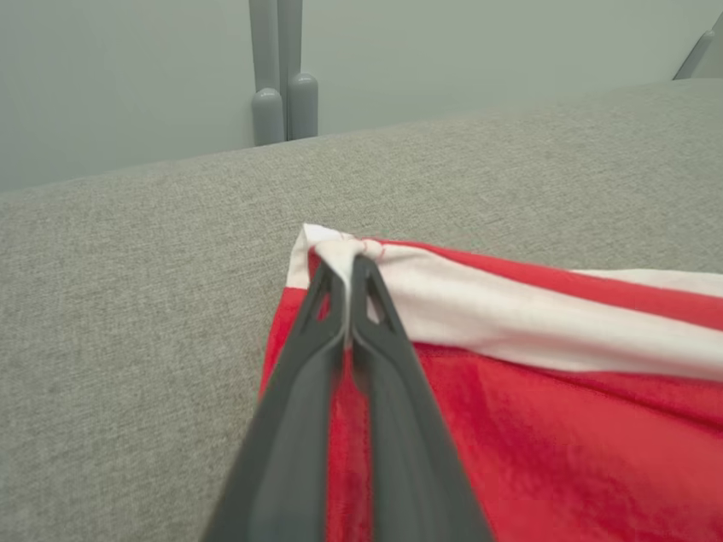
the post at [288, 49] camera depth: 18.5 in
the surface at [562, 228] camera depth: 7.6 in
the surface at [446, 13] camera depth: 21.1 in
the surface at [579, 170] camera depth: 9.0 in
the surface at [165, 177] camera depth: 7.7 in
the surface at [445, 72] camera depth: 24.0 in
